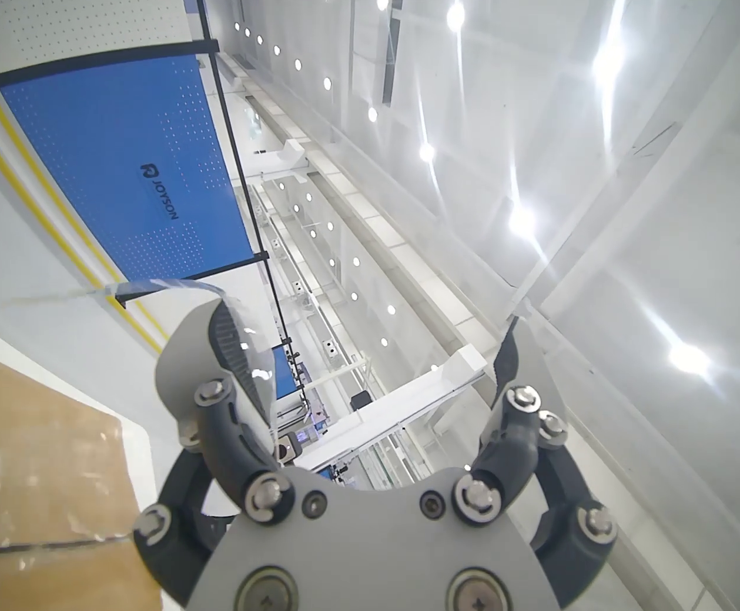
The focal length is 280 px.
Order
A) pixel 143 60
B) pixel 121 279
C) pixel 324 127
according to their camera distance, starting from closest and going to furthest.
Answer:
pixel 143 60 → pixel 121 279 → pixel 324 127

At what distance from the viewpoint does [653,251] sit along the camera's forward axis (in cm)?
454.6

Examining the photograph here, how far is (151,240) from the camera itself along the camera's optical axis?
195.9 cm

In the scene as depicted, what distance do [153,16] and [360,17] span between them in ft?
31.661

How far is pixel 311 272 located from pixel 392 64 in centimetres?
794.7

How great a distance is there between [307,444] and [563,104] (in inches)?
348.56

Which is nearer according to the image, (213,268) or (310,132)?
(213,268)

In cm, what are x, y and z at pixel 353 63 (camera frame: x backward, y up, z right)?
(-874.7, 777.6, -55.3)

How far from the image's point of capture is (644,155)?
4335 mm

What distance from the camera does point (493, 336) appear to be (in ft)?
26.379

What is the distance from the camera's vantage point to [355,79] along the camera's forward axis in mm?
8965

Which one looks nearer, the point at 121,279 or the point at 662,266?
the point at 121,279

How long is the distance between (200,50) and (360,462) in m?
10.824

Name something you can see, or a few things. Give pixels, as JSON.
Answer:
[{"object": "box", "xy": [52, 454]}]

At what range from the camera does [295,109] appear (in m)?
11.903

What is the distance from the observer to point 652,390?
5.240 metres

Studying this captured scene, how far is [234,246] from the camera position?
227.6cm

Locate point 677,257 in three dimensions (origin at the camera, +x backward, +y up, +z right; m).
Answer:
(-4.250, 0.817, 5.186)
